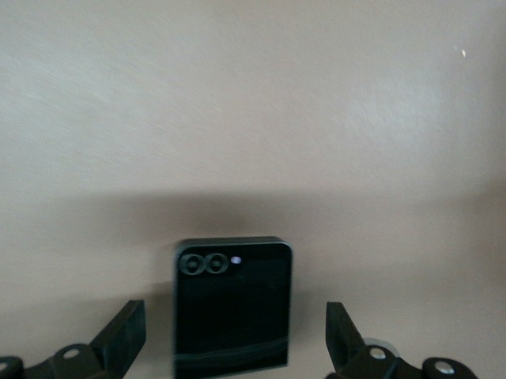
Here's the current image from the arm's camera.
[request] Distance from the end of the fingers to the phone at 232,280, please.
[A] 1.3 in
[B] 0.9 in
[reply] [B]
